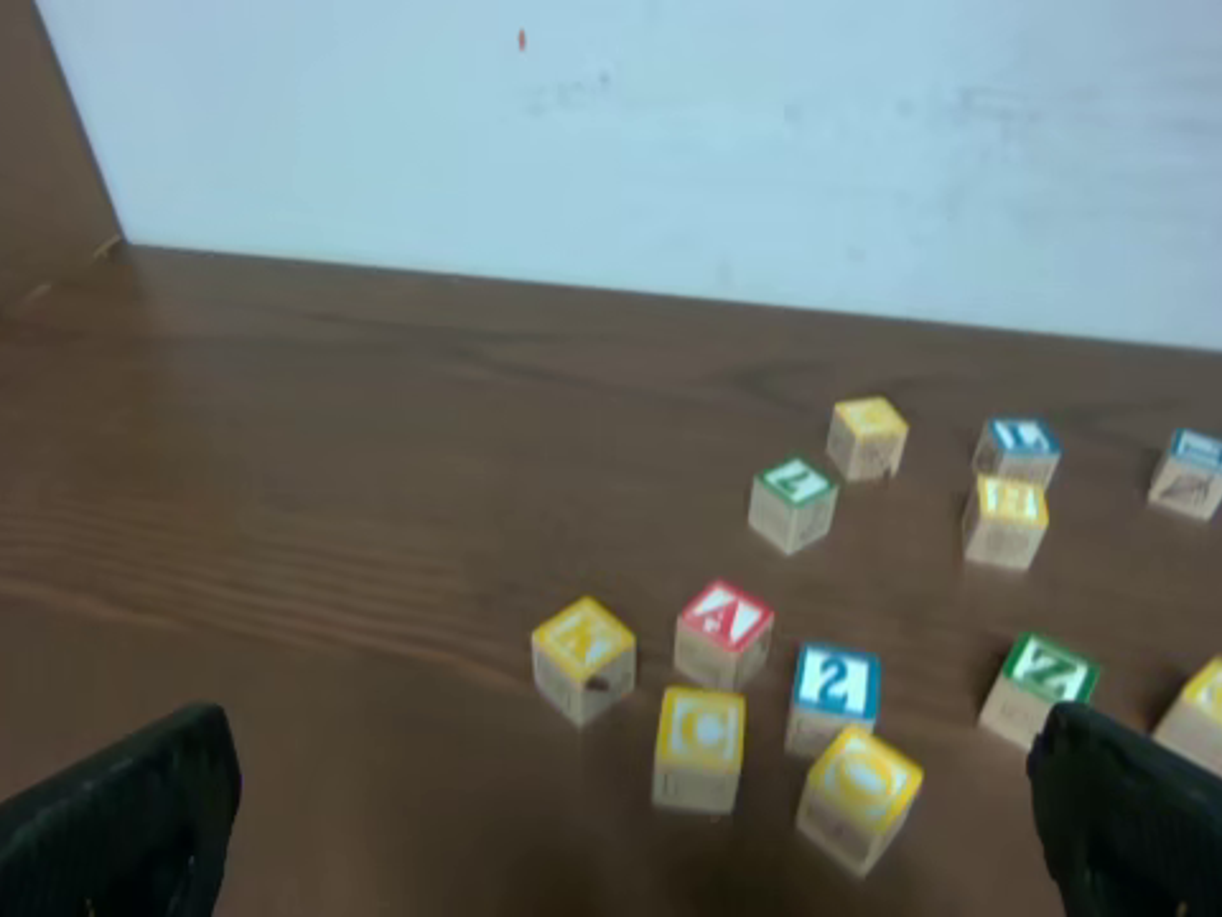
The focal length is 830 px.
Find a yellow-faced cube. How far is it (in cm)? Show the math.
Pixel: (584, 648)
Edge pixels: (540, 691), (627, 629)
Size in the image = sqrt((627 - 540)^2 + (691 - 629)^2) = 107 px
Actual size: about 4.4 cm
Distance from the camera = focal length * actual size / size in the image = 830 * 4.4 / 107 = 34.1 cm
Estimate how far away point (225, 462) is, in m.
0.450
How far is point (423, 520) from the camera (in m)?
0.415
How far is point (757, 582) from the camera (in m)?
0.385
